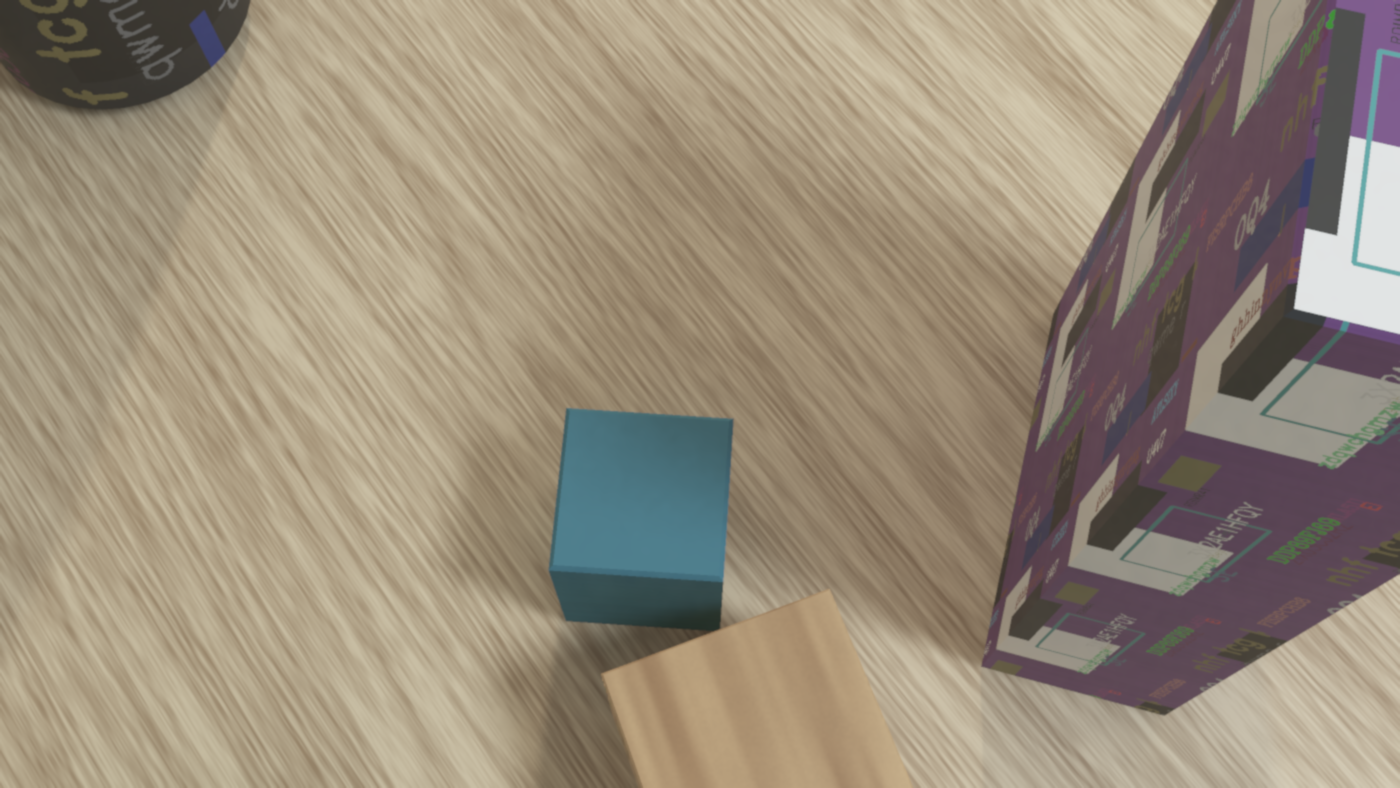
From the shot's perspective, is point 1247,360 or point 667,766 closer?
point 1247,360

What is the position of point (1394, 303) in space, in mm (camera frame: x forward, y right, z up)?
(157, 73, 10)

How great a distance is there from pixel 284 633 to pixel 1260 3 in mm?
232

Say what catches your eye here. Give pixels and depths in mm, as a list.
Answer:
- block [642, 519]: 291 mm

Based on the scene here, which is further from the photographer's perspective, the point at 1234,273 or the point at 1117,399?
the point at 1117,399

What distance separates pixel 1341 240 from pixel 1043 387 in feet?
0.59

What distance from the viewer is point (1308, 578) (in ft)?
0.73

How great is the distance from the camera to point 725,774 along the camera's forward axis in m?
0.27

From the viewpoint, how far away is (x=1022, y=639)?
0.968ft

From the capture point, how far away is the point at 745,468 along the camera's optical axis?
34.1cm

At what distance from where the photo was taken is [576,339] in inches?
13.89

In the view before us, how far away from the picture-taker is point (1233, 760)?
31.7cm

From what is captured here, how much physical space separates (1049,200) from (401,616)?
0.604ft

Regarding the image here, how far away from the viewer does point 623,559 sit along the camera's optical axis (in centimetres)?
28.8

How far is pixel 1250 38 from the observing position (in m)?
0.21

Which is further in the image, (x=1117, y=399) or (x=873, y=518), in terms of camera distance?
(x=873, y=518)

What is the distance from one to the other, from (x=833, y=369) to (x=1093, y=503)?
4.64 inches

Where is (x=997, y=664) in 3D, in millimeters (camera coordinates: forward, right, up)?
(318, 63, -58)
